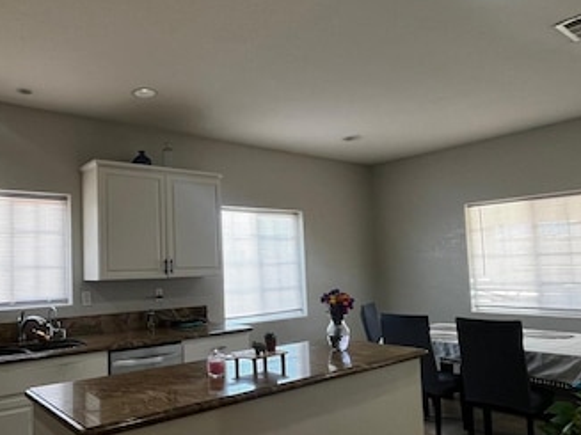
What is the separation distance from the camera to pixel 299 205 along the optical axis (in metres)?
5.49

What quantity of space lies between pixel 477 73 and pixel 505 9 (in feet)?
2.87

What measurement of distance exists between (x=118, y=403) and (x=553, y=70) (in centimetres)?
355

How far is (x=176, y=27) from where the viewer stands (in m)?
2.49

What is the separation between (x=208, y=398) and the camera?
1.74m

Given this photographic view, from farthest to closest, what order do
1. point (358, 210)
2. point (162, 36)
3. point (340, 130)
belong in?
1. point (358, 210)
2. point (340, 130)
3. point (162, 36)

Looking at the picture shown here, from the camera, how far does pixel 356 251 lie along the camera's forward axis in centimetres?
614

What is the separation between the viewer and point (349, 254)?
6030mm

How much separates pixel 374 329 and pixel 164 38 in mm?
3390

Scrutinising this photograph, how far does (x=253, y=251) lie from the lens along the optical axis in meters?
5.03

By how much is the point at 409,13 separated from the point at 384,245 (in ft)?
12.9

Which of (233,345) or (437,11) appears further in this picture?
(233,345)

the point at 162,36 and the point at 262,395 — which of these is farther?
the point at 162,36

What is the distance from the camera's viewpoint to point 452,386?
13.0 ft

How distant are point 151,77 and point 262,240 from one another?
8.13ft

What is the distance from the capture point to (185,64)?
2.93 metres

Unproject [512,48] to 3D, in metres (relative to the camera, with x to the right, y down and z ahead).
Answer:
(1.28, -1.01, 3.30)

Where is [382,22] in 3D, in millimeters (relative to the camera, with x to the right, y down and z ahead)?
(449, -1034, 2753)

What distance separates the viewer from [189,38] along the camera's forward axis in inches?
103

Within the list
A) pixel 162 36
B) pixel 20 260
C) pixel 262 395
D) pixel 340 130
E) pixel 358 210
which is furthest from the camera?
pixel 358 210

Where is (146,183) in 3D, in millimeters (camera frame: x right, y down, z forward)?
(-1177, -269, 3690)

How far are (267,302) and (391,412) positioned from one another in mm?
2592

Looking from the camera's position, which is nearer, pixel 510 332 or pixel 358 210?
pixel 510 332
